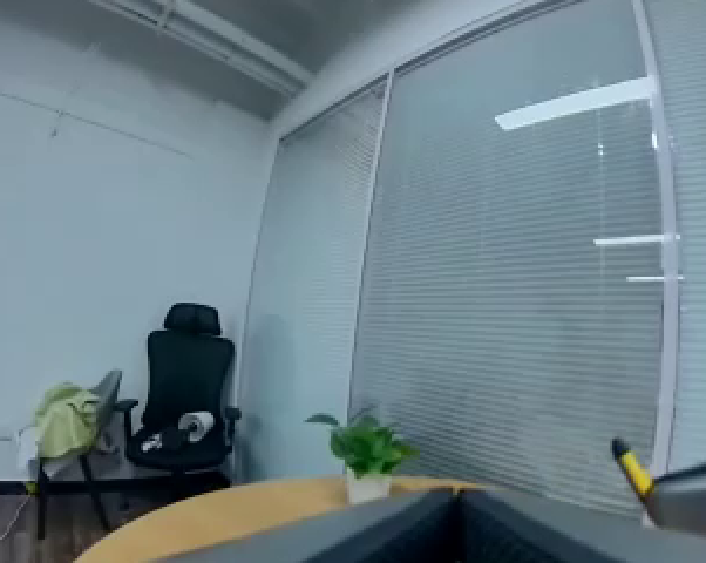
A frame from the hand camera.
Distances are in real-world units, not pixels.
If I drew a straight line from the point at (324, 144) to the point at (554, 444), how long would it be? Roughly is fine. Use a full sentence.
The point at (324, 144) and the point at (554, 444) are 180 cm apart.

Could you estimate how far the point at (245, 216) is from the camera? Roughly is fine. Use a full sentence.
The distance between the lens and the point at (245, 216) is 250 cm.

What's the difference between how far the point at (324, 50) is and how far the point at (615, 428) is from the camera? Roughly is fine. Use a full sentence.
The camera's distance to the point at (324, 50) is greater than its distance to the point at (615, 428) by 164 cm.

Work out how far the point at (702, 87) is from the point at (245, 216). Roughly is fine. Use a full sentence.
The point at (245, 216) lies at a distance from the point at (702, 87) of about 251 cm.

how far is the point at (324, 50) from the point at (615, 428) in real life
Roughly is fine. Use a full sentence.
The estimated distance from the point at (324, 50) to the point at (615, 428) is 266 cm.

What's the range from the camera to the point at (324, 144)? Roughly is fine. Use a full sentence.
From where the picture was taken, the point at (324, 144) is about 193 cm away.

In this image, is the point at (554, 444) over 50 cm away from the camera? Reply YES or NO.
YES

